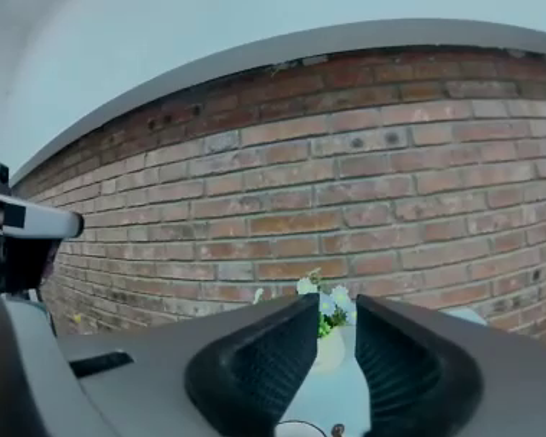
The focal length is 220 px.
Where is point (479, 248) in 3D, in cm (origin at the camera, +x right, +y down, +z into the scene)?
(48.4, 9.1, 37.4)

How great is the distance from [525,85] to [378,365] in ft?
2.51

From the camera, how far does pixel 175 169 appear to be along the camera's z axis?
656mm

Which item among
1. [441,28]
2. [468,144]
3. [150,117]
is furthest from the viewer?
[150,117]

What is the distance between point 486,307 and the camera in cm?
37.4

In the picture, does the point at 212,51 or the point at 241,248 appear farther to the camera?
the point at 241,248

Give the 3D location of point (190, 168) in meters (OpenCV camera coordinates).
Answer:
(-0.243, -0.141, 0.634)

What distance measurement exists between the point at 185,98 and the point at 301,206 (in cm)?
50.3

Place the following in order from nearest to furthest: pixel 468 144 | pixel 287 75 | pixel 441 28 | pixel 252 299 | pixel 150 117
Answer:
1. pixel 441 28
2. pixel 468 144
3. pixel 287 75
4. pixel 252 299
5. pixel 150 117

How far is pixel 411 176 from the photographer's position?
1.385ft

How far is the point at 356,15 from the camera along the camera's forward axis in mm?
305

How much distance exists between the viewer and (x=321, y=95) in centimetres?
48.0

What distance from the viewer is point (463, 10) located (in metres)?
0.21

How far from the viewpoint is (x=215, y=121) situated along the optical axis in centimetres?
59.4

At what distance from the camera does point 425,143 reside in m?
0.40

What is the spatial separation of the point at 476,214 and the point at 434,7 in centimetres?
48.9

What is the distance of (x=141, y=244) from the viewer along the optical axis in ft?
2.41

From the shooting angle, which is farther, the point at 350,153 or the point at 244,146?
the point at 244,146

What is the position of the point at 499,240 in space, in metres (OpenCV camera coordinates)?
(0.540, 0.073, 0.350)

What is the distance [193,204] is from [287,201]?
282 mm

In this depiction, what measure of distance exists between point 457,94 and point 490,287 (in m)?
0.51

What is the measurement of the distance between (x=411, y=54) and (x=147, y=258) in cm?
100.1
